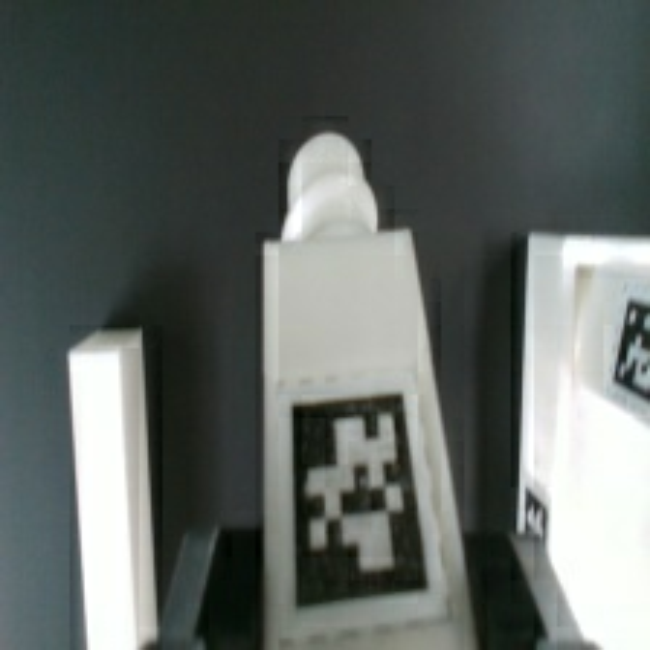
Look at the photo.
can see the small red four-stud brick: No
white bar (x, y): (108, 480)
